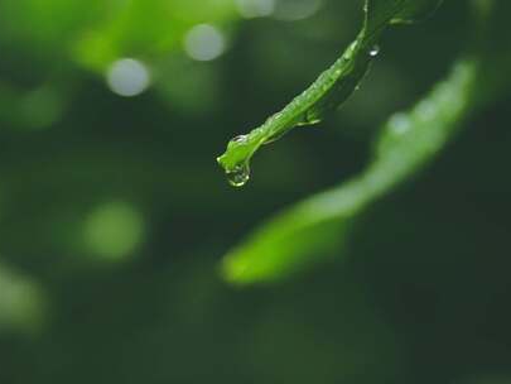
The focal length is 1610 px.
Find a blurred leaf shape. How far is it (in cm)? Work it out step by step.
Pixel: (357, 192)
Edge pixels: (231, 281), (478, 66)
Span in pixels = √((478 − 231)² + (281 − 66)²) = 327 px
Actual span ≈ 4.5 cm
Depth = focal length × actual span ÷ span in pixels = 1610 × 4.5 ÷ 327 = 22.2 cm
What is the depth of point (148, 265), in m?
0.251
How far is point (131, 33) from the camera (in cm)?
25.7
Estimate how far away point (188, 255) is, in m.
0.249
